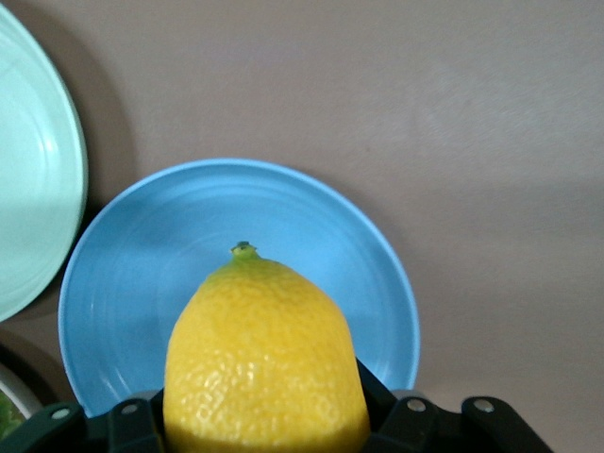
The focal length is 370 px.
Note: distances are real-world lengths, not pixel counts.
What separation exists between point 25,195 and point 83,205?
45mm

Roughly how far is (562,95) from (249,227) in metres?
0.182

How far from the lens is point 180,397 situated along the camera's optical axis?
0.098 metres

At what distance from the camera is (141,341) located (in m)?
0.217

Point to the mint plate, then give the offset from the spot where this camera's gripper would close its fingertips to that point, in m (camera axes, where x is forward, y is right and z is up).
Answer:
(28, 188), offset (0.045, -0.148, 0.083)

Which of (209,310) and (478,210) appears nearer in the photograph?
(209,310)

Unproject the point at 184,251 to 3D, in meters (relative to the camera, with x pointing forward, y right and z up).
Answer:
(0.210, -0.069, -0.014)

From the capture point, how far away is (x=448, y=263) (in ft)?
0.688

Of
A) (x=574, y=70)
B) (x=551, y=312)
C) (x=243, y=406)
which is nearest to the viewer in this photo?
(x=243, y=406)

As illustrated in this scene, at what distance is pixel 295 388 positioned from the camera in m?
0.095

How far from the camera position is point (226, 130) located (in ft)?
0.679

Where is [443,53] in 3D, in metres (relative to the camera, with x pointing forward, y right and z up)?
(0.193, 0.074, 0.093)

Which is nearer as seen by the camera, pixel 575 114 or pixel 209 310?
pixel 209 310

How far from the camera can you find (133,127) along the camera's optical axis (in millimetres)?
210

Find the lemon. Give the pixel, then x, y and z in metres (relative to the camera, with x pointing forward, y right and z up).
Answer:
(264, 358), at (0.097, -0.010, -0.035)

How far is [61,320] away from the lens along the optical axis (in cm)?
19.8

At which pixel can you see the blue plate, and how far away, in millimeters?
(131, 284), 210 millimeters

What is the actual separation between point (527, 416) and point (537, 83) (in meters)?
0.194

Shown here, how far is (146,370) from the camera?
21.9cm
